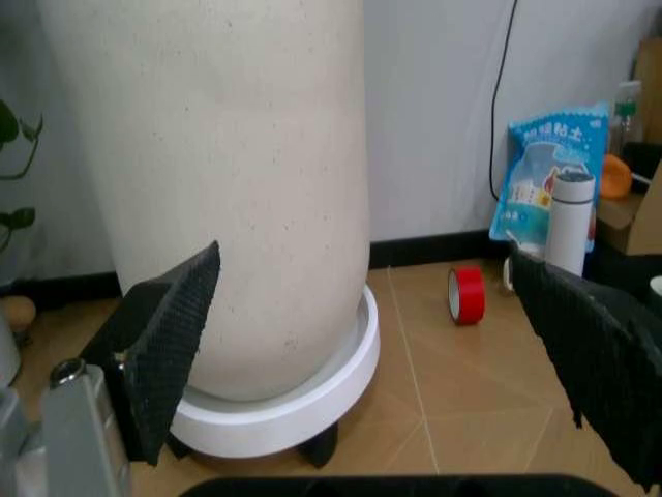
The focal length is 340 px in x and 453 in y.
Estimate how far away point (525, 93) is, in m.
0.834
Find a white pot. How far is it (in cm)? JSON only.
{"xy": [219, 109], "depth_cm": 34.1}
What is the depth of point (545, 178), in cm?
74.9
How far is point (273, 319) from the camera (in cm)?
42.1
